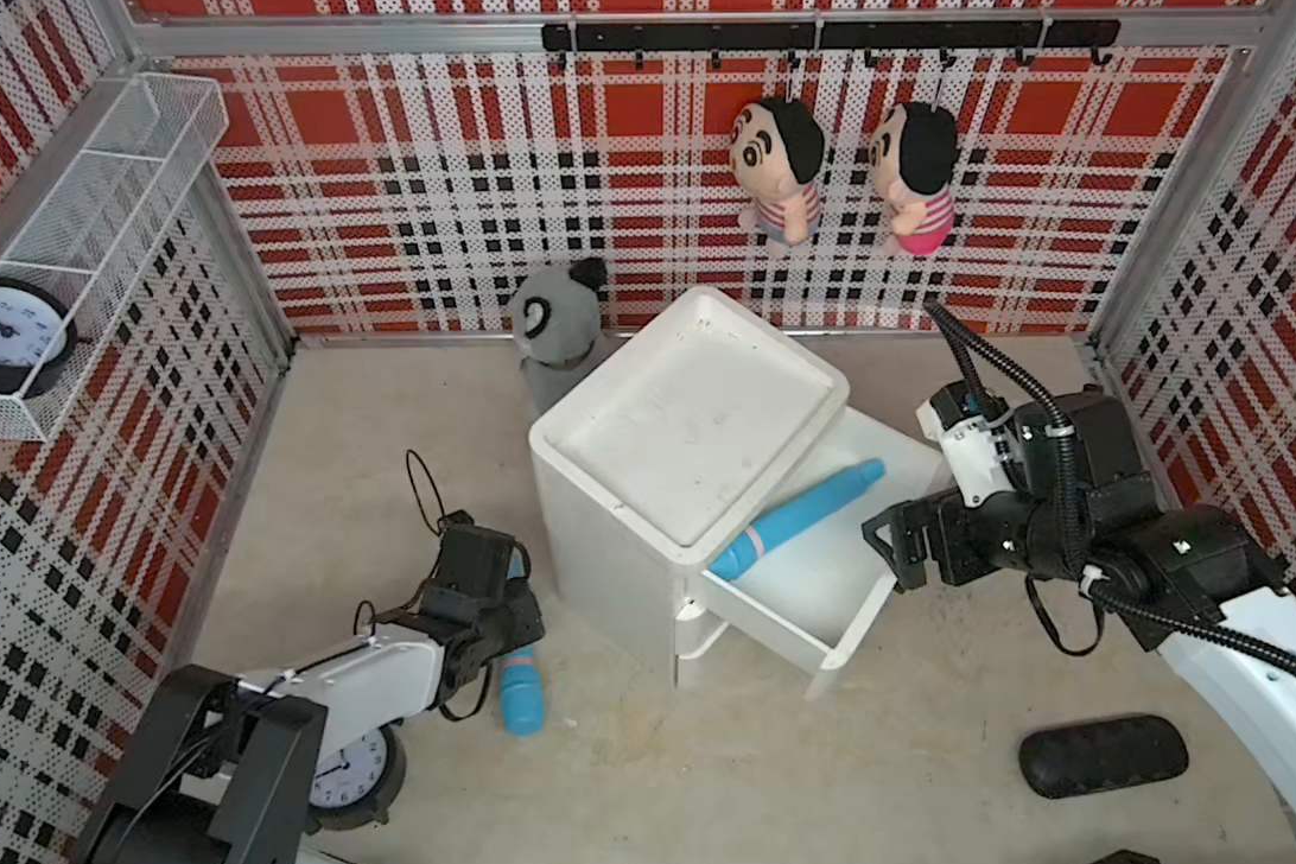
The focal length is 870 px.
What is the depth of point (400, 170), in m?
1.075
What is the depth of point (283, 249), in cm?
115.5
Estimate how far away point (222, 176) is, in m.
1.063
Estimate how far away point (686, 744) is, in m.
0.881
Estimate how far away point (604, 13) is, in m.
0.913
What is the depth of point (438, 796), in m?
0.858
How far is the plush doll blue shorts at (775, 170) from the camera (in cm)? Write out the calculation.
Endpoints: (775, 95), (775, 246)
Real size ≈ 16.4 cm
Apparent size = 246 - 95 = 151 px
Distance = focal length · real size / apparent size = 870 · 16.4 / 151 = 94.5 cm
